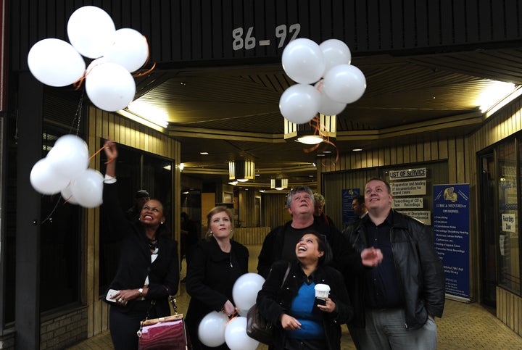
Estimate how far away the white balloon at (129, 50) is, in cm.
296.3
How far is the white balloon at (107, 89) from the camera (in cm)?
275.8
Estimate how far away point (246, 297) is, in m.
3.13
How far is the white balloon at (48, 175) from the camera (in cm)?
275.2
